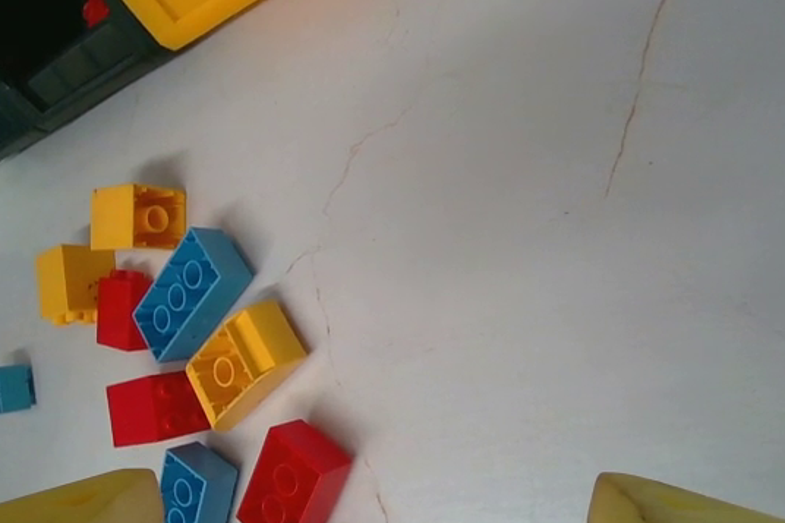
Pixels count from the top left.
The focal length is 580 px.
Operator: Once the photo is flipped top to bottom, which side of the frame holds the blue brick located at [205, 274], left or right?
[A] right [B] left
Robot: B
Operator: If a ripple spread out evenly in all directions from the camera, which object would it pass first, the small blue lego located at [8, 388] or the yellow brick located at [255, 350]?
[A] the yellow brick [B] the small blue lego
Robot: A
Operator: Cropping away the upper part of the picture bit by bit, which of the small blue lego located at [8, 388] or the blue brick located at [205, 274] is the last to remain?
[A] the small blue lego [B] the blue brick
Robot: A
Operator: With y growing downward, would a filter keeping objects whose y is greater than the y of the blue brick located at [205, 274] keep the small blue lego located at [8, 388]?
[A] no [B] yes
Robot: B
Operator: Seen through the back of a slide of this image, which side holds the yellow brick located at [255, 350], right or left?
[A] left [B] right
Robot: B
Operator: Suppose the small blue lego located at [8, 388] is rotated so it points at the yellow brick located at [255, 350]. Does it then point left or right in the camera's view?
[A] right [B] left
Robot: A
